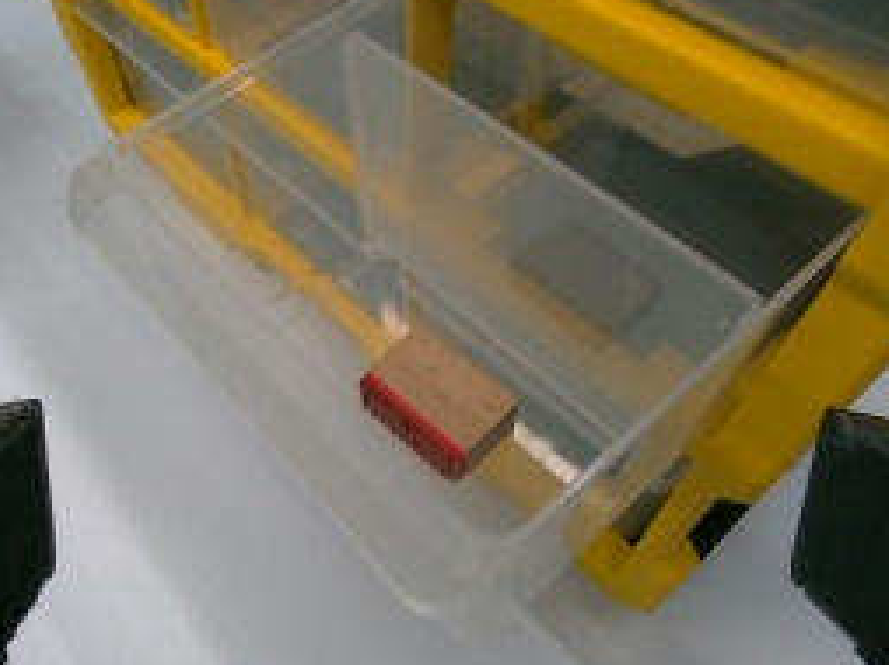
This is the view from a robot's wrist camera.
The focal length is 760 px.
- distance from camera to the small wooden block located at (432, 393) (cm): 19.5
- the small wooden block located at (432, 393) span across (cm): 2.6
- the small wooden block located at (432, 393) real-world length (cm): 3.7
